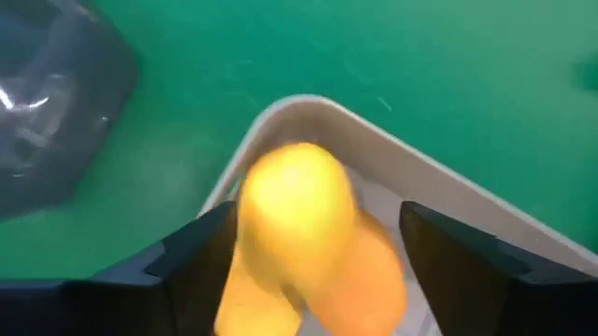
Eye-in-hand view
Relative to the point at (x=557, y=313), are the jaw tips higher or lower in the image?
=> The jaw tips are higher in the image.
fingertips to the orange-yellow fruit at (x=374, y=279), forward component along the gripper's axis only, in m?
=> Along the tool axis, the orange-yellow fruit at (x=374, y=279) sits beyond the tool tip by 0.035 meters.
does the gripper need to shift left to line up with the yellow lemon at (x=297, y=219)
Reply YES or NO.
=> YES
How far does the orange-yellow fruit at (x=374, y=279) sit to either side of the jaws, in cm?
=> The sideways correction needed to align the end effector with the orange-yellow fruit at (x=374, y=279) is 3.0 centimeters right.
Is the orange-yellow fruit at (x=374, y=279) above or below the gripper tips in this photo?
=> In the photo, the orange-yellow fruit at (x=374, y=279) is below the gripper tips.
